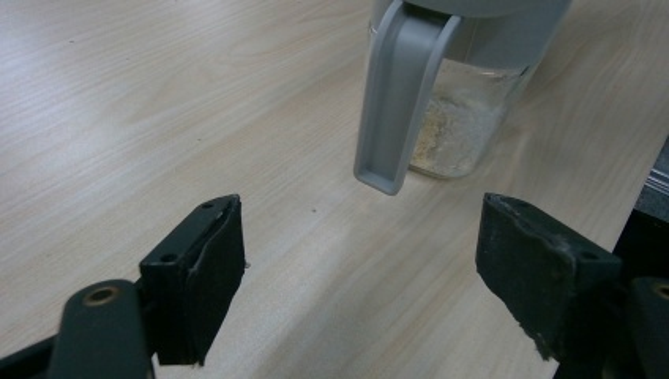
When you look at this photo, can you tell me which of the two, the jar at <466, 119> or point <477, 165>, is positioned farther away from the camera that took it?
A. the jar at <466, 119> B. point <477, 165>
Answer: B.
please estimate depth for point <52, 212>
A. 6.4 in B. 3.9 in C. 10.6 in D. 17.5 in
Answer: A.
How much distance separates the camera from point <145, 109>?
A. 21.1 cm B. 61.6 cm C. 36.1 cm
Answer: A.
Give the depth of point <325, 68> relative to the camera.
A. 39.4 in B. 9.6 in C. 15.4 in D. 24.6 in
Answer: B.
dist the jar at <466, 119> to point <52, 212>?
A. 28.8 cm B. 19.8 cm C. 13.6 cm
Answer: B.
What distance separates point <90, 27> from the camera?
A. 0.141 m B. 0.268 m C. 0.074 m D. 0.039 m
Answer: B.
